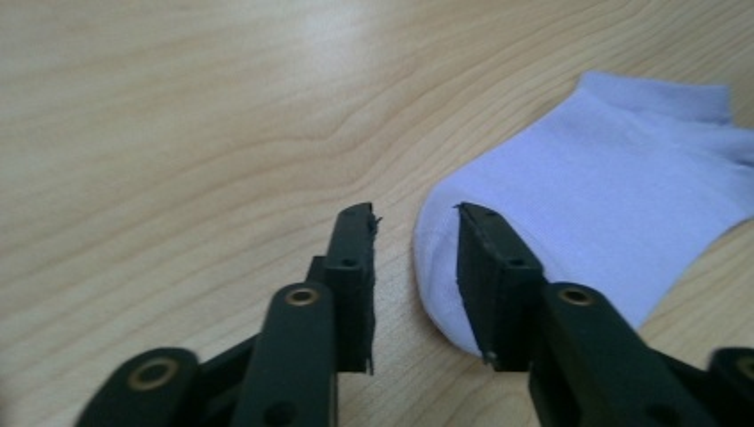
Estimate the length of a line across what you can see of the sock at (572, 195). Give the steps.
Physical span: about 8.3 cm
Edges: (524, 130), (653, 304)
Span in the image = sqrt((653 - 524)^2 + (304 - 130)^2) = 217 px
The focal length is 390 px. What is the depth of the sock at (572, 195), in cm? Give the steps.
Depth = focal length * physical span / span in the image = 390 * 8.3 / 217 = 14.9 cm
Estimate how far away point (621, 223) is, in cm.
14.9
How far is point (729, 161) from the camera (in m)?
0.170
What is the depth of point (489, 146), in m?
0.165
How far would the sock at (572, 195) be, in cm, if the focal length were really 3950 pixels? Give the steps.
Depth = focal length * physical span / span in the image = 3950 * 8.3 / 217 = 151.1 cm
